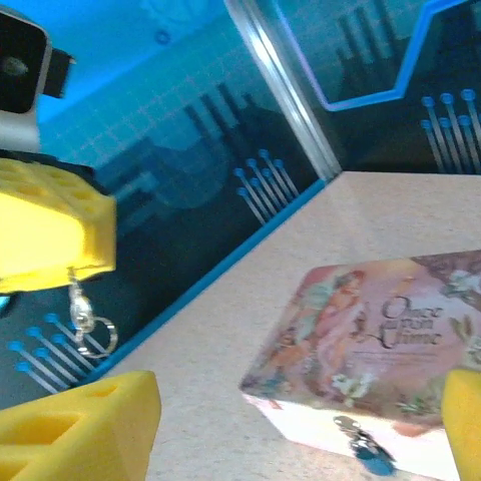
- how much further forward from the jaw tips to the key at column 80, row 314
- 5.7 cm.
